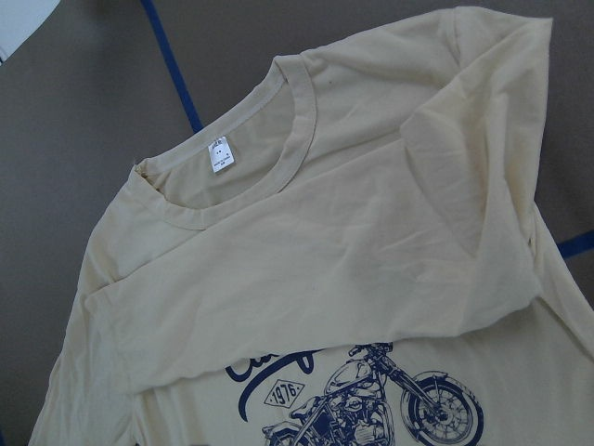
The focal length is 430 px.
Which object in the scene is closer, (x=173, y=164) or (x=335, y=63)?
(x=335, y=63)

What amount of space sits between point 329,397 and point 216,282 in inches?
5.00

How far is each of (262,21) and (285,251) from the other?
0.184 metres

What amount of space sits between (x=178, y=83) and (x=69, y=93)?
14.0 centimetres

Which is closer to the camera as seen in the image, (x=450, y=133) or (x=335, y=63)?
(x=450, y=133)

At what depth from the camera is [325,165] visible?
1.055ft

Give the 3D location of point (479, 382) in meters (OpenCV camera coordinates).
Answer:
(0.118, 0.105, 0.279)

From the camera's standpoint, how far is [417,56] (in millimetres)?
290

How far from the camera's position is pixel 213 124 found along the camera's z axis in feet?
1.186

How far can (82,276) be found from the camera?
1.353 feet

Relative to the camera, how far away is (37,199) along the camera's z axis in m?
0.456

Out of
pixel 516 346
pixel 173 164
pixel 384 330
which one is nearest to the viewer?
pixel 516 346

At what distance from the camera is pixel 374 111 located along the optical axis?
1.002ft

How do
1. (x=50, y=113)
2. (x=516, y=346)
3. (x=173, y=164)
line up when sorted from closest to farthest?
(x=516, y=346) → (x=173, y=164) → (x=50, y=113)

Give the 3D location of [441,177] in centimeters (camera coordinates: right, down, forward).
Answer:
(8.5, -2.7, 25.6)

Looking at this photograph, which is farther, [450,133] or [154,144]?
[154,144]

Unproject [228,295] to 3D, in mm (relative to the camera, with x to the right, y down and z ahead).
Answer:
(-57, 61, 354)

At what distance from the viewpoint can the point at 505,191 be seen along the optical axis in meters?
0.238

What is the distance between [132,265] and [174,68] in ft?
0.599

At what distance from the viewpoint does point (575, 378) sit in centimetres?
25.7

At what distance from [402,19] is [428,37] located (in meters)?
0.026

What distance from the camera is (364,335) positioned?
307 mm

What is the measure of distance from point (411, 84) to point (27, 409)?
51.0cm
